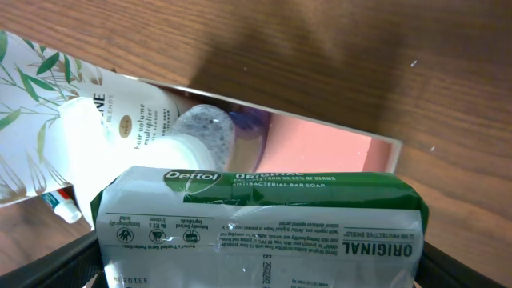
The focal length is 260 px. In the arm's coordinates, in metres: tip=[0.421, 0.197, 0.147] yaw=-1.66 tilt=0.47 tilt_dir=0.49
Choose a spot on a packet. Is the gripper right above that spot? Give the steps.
Packet: pixel (200, 228)
Where the gripper would land: (253, 238)
Gap right in the image ≈ -0.006 m
Gap up in the image ≈ 0.013 m
Image right, in the arm's axes = (cos(yaw), sin(yaw)) = (cos(-1.66), sin(-1.66)) = (-0.089, -0.996)
Image up, in the arm's axes = (-sin(yaw), cos(yaw)) = (0.996, -0.089)
Move = gap right * image right + gap up * image up = -0.006 * (-0.089, -0.996) + 0.013 * (0.996, -0.089) = (0.013, 0.005) m
Goal = tip + move = (0.421, 0.197) + (0.013, 0.005) = (0.434, 0.202) m
Distance to move = sqrt(0.013^2 + 0.005^2) = 0.014 m
Lined up (within 0.02 m)? 0.014 < 0.02, so yes
